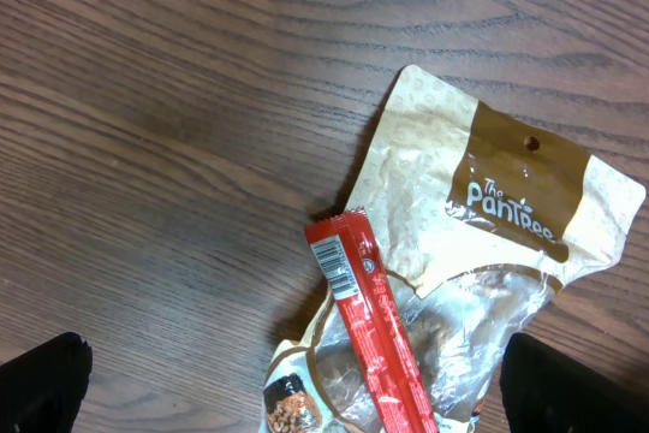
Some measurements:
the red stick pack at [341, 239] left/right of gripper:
right
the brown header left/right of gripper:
right
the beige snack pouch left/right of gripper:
right
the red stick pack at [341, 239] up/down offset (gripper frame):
down by 2.7 cm
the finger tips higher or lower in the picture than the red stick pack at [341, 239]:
lower
